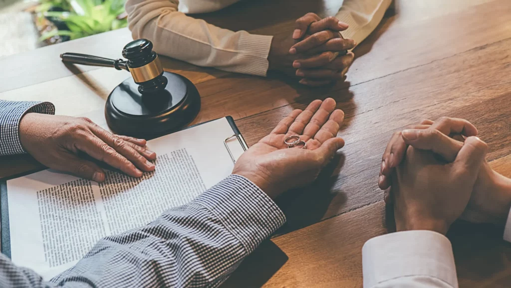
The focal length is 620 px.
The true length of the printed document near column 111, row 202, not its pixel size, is 11 inches.
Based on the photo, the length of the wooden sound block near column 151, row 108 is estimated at 5 inches.
